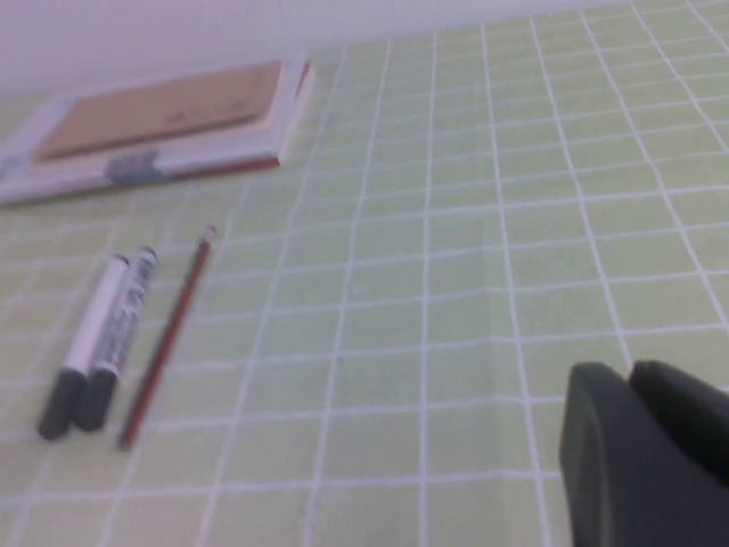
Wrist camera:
| viewer distance to point (548, 43) | 65.3 centimeters |
| distance from camera to point (254, 494) | 30.9 centimeters |
| point (605, 374) depth from viewpoint | 10.8 centimeters |
| far object point (534, 293) vs point (461, 125) | Point (461, 125) |
